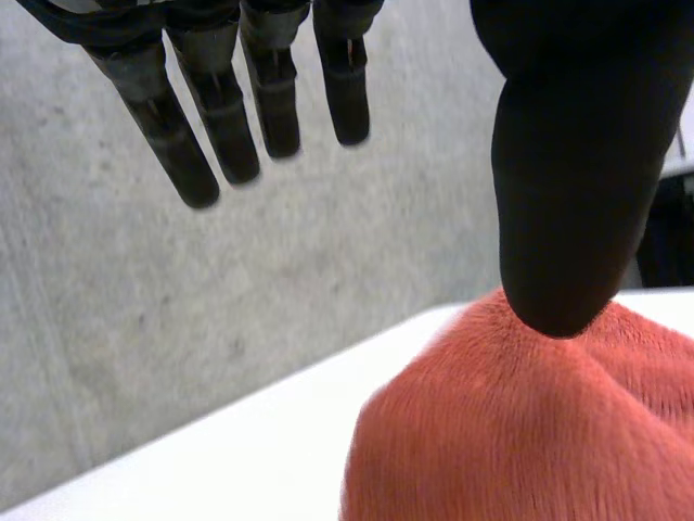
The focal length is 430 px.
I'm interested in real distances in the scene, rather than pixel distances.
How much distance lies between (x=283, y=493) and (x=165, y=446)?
249 millimetres

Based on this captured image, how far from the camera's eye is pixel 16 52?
1.622 feet

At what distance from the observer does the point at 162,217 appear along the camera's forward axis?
1.890 feet

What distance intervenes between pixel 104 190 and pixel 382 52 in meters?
0.61

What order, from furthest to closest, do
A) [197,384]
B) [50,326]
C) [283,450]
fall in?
[197,384] → [50,326] → [283,450]

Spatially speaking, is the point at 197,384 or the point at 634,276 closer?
the point at 197,384

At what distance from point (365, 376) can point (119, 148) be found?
17.30 inches

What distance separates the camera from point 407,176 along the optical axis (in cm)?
88.4

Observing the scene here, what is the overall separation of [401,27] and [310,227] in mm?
528

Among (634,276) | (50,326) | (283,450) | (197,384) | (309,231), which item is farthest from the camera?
(634,276)

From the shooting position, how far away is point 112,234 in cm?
53.6

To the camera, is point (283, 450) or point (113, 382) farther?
point (113, 382)

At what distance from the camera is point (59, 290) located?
49.5 centimetres

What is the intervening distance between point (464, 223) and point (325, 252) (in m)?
0.40

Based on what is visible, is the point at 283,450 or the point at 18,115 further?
the point at 18,115

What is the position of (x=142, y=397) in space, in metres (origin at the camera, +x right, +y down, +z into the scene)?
(-0.261, 0.170, 0.537)

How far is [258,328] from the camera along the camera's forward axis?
645 mm

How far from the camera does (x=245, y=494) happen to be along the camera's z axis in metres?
0.34

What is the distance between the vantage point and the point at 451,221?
3.141 feet

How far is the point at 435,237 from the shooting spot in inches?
36.14

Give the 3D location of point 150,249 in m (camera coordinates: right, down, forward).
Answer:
(-0.262, -0.020, 0.562)

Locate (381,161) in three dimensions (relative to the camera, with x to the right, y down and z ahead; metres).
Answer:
(0.065, -0.203, 0.842)

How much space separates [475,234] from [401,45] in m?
0.46
